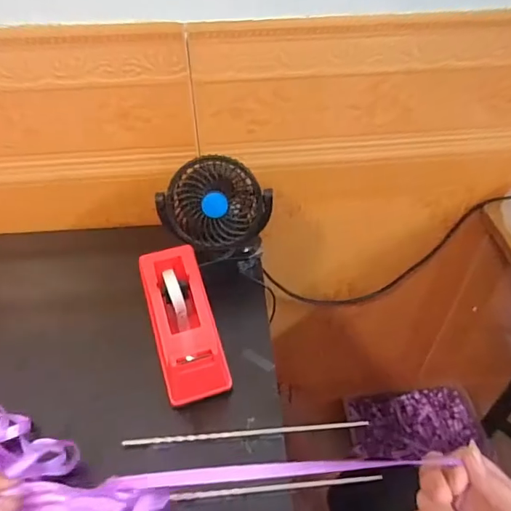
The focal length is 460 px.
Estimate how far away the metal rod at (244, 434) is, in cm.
42.4
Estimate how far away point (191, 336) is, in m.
0.44
